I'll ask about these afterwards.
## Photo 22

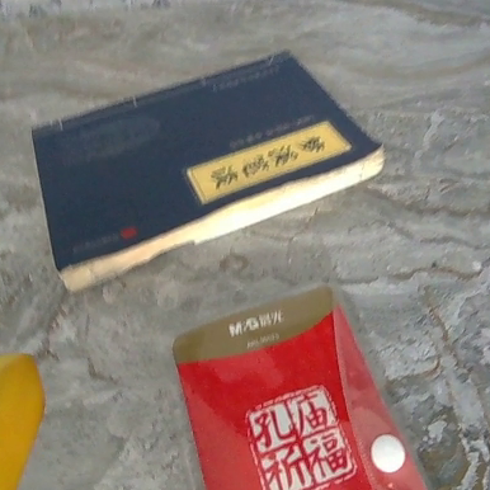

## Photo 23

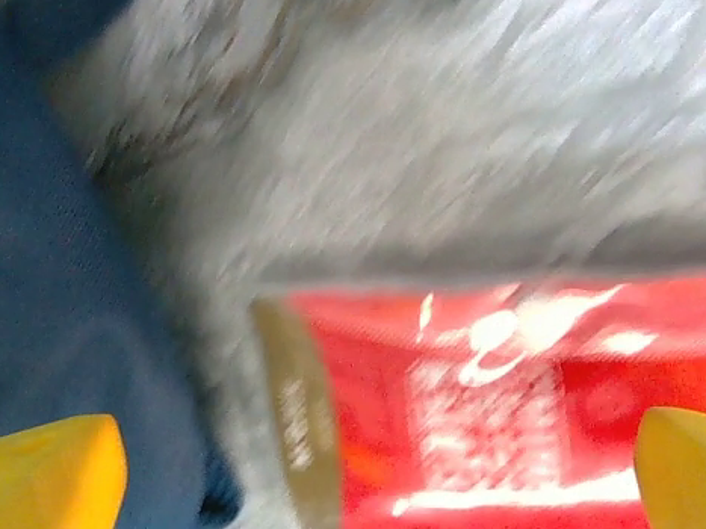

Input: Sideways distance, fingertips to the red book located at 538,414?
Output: Approximately 3.8 cm right.
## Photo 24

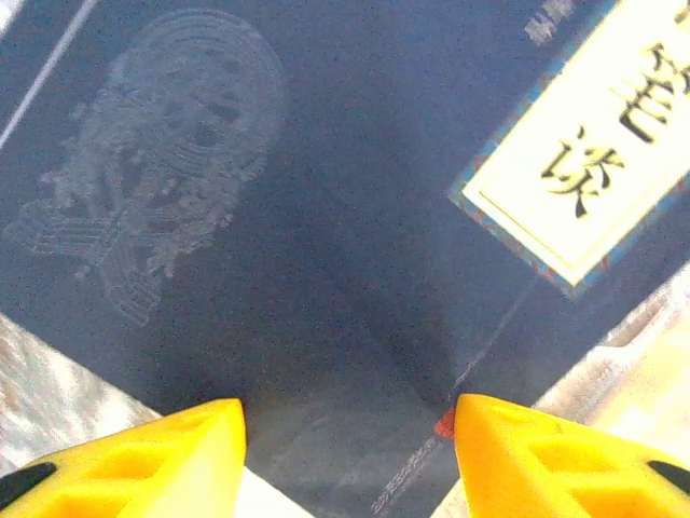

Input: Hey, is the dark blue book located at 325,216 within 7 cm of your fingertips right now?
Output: yes
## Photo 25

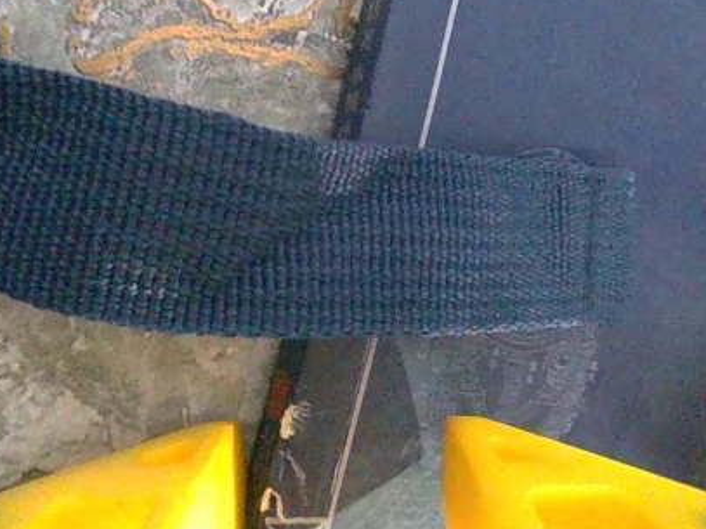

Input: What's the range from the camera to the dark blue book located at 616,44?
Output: Approximately 10.5 cm.
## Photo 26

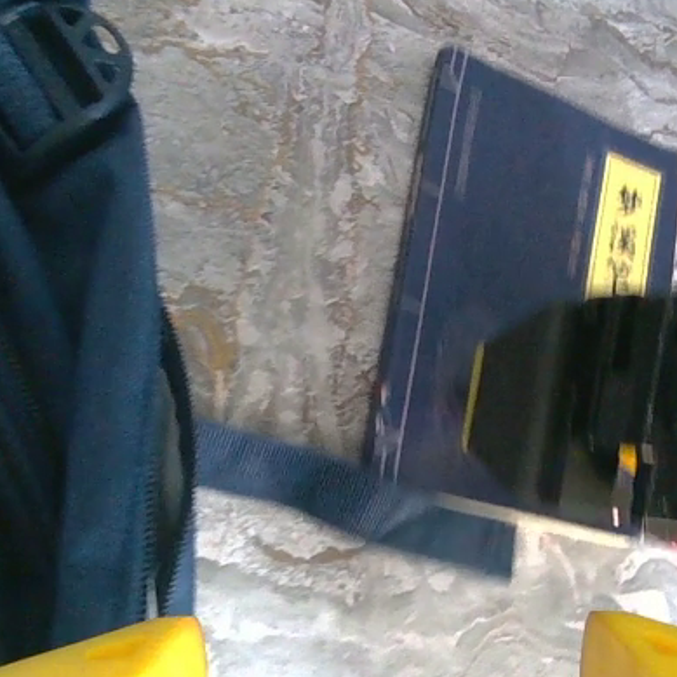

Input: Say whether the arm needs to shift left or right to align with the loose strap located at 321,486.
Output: Hmm, left.
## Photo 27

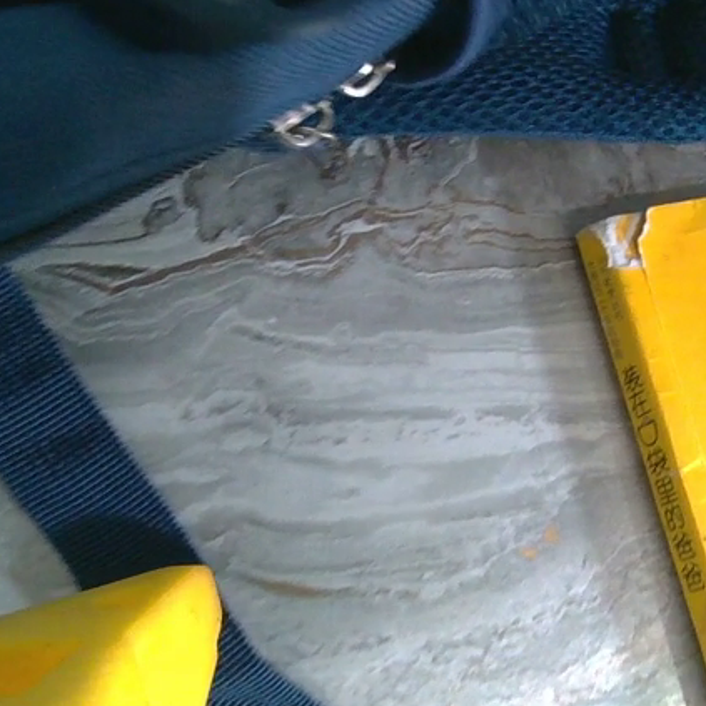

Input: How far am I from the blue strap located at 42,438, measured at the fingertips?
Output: Around 9.9 cm, I'd say.
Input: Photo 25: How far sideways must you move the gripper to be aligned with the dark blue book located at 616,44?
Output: 4.3 cm right, more or less.
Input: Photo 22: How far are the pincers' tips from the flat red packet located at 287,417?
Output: About 11.9 cm.
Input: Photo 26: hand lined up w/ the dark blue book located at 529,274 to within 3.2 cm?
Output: no
